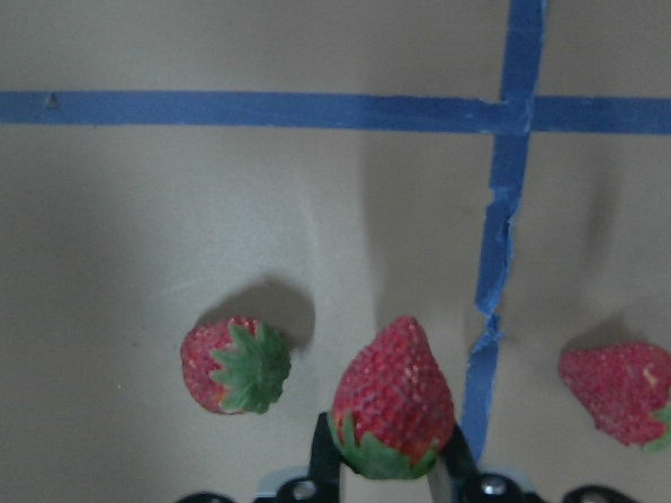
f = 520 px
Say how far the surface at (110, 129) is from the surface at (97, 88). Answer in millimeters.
12 mm
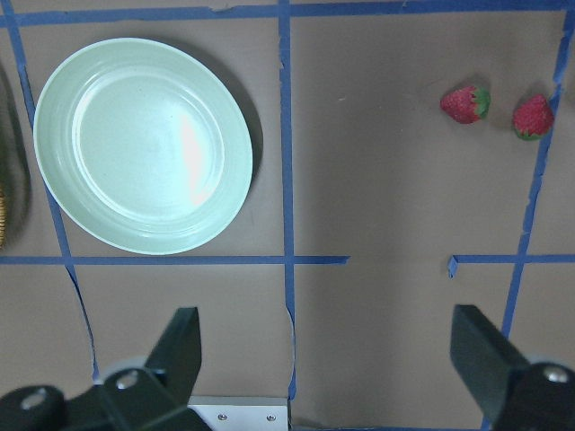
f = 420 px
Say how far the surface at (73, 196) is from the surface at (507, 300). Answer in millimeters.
460 mm
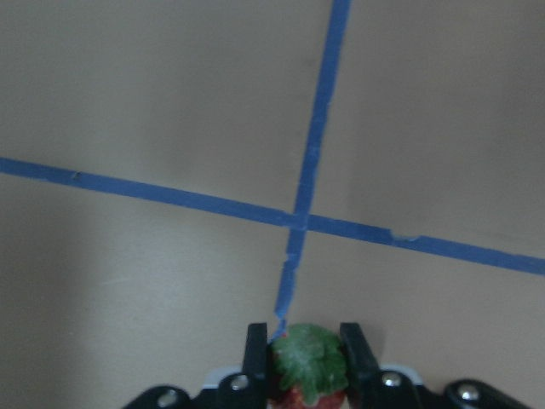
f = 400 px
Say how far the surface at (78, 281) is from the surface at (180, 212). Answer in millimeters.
81 mm
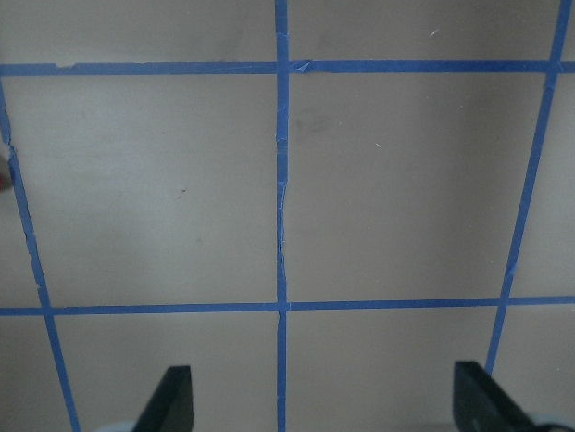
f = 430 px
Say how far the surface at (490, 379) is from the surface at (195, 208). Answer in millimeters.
319 mm
